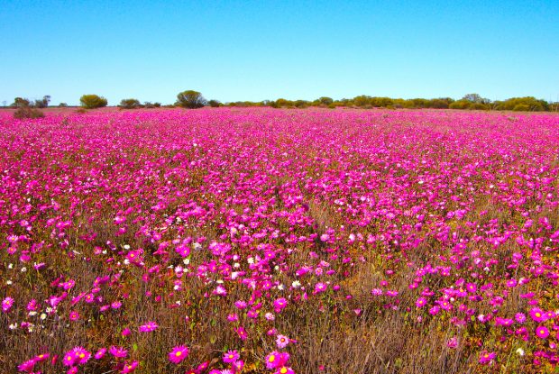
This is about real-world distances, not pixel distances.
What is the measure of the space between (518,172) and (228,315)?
23.5 feet

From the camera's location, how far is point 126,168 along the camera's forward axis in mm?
7621

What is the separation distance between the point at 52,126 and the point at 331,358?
1781 cm

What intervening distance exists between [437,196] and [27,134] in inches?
558

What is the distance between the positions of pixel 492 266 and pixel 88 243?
457cm

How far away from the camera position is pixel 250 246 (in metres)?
3.86

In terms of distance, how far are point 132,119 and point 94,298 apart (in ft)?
62.4

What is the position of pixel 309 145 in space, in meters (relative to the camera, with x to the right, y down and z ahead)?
(0.96, -1.32, 10.54)

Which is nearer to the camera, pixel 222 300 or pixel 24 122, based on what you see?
pixel 222 300

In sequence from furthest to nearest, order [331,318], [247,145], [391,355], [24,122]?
[24,122] > [247,145] > [331,318] > [391,355]

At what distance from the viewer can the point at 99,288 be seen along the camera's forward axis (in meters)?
2.83

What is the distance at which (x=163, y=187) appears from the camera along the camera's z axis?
19.8 feet

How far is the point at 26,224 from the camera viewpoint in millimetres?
4199

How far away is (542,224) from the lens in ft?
14.5

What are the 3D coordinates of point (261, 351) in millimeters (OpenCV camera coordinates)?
(-131, 1169, 2344)

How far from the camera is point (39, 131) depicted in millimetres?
13820

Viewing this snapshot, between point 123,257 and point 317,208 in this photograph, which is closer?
point 123,257

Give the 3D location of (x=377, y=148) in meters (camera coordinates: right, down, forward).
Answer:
(2.91, -1.15, 9.84)

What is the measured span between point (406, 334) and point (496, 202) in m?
4.02

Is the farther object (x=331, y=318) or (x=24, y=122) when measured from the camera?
(x=24, y=122)

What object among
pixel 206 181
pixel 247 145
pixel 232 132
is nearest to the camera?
pixel 206 181

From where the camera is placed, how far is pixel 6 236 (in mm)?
3990

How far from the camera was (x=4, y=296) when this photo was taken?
288 cm
